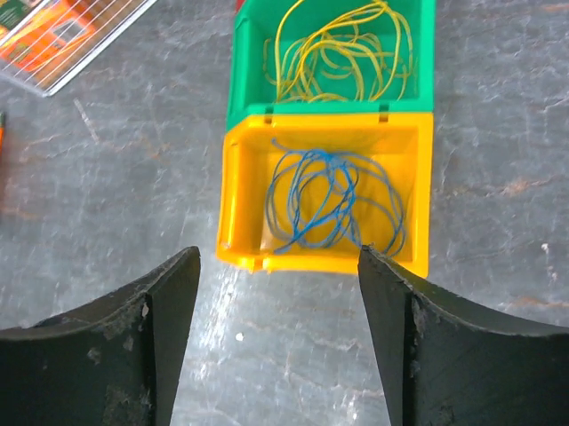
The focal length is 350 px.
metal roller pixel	Not in the image.
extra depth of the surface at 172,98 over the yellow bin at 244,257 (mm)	115
